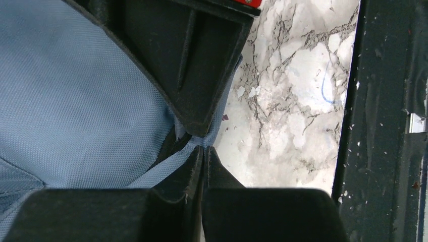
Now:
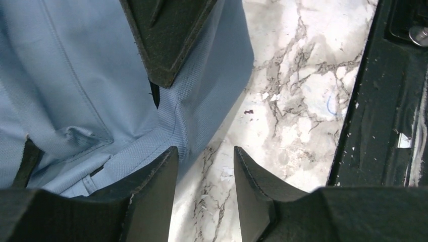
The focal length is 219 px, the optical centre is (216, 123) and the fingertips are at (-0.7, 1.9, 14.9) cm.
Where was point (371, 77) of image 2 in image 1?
[372, 43]
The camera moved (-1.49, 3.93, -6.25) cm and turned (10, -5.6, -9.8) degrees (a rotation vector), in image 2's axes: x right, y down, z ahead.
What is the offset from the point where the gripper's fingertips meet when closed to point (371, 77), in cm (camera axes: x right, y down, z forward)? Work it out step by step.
Match in image 1: (372, 43)
Lens distortion: small
With the camera's turn undone = (372, 43) rotated by (-10, 5.6, 9.8) degrees = (409, 110)
Shift in x = 409 - 371 = 38 px
Pixels from centre = 409 - 216 = 193 px
Depth = (focal length · move right - pixels from centre · move ahead) / shift = (219 · (-1.49) - 193 · (-6.25)) / 38 = (-326.31 - (-1206.25)) / 38 = 879.94 / 38 = 23.2 cm
Right of the camera ≈ 16.7 cm
Down from the camera ≈ -5.0 cm
From the fingertips = (right, down, depth) - fingertips = (16.7, -5.0, 23.2) - (-0.7, 1.9, 14.9) = (17.4, -6.9, 8.3) cm
Between the fingers? no
